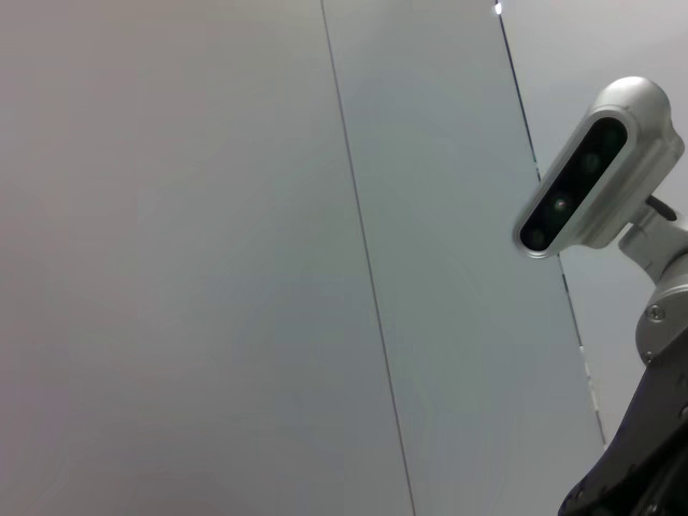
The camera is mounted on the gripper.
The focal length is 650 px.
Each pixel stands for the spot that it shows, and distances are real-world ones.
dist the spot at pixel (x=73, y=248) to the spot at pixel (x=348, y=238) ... 0.262 m
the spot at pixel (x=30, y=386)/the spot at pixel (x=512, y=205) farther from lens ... the spot at pixel (x=512, y=205)
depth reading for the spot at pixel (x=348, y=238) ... 0.599 m
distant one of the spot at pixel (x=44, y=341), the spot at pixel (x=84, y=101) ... the spot at pixel (x=84, y=101)
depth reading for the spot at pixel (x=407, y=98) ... 0.743 m
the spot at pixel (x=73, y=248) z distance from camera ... 0.401 m
